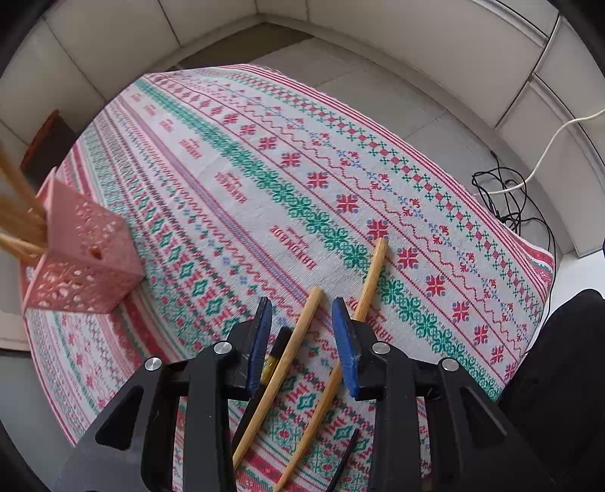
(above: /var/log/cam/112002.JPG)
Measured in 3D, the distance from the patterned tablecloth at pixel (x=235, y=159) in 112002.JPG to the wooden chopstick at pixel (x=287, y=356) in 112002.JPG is one hundred fifty-seven millimetres.
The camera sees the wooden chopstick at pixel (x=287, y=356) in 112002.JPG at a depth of one hundred thirty-three millimetres.
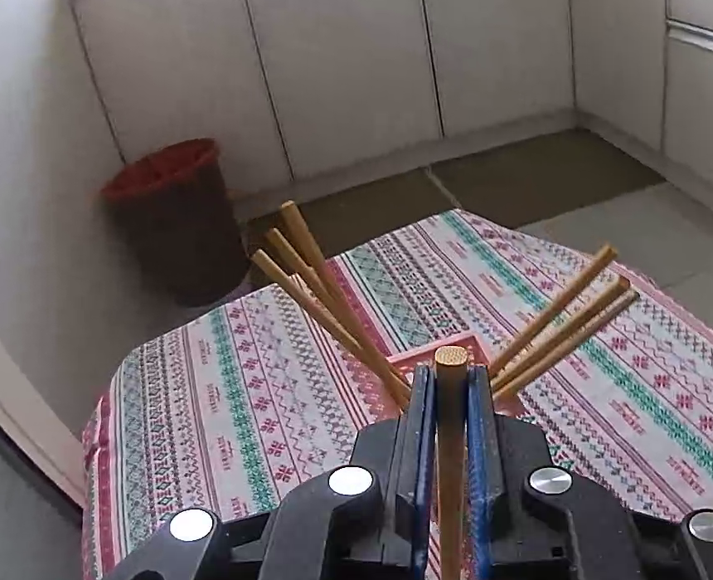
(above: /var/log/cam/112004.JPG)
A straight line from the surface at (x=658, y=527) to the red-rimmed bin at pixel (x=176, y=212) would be nine hundred ninety-five millimetres long.
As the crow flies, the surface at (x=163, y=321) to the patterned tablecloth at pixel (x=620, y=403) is nine hundred sixty-two millimetres.
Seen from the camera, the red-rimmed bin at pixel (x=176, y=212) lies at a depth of nine hundred fifty-five millimetres.
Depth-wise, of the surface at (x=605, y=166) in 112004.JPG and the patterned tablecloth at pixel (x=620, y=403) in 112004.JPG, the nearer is the patterned tablecloth at pixel (x=620, y=403) in 112004.JPG.
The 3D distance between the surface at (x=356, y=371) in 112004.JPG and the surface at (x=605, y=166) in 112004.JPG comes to nine hundred ninety millimetres.
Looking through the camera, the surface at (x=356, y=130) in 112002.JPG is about one hundred seventy-eight millimetres away.
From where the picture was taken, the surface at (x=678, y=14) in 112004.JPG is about seven hundred thirty-nine millimetres away.
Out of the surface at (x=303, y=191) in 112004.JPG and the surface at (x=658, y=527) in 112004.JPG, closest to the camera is the surface at (x=658, y=527) in 112004.JPG.
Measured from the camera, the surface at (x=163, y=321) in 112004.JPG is one thousand eighty-two millimetres away.
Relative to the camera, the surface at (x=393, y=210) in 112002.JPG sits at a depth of one hundred fifty-six millimetres.
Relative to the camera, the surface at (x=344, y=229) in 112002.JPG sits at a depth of one hundred fifty-seven millimetres.
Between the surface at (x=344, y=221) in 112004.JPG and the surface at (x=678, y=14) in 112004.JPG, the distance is eight hundred seventy-seven millimetres.
